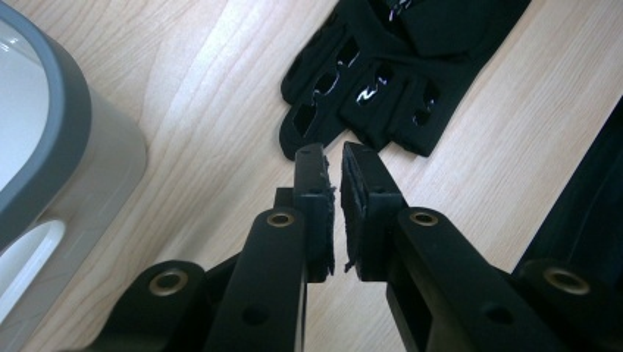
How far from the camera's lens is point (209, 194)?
0.606 ft

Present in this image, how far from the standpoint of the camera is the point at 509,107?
21.0 cm

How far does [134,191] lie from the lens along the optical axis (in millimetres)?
181

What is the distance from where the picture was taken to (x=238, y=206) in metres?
0.186

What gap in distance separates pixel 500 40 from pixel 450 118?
6.0 cm

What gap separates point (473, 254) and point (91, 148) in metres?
0.129

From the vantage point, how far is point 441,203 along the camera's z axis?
7.82 inches

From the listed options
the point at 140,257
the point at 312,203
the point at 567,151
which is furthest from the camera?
the point at 567,151

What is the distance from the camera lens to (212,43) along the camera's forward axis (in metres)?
0.194

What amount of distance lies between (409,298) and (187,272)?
0.050 m

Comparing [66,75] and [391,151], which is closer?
[66,75]

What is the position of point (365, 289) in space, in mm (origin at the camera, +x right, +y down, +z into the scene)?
(32, 67, 188)

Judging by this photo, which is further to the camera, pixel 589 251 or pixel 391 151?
pixel 589 251

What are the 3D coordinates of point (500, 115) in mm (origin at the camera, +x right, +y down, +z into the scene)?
(124, -40, 209)

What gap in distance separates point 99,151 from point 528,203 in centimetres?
23.9

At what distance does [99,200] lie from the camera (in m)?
0.144

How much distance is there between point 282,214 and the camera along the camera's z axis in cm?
8.1

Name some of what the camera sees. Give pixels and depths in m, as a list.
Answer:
- bin (52,145): 0.096 m
- glove (382,81): 0.189 m
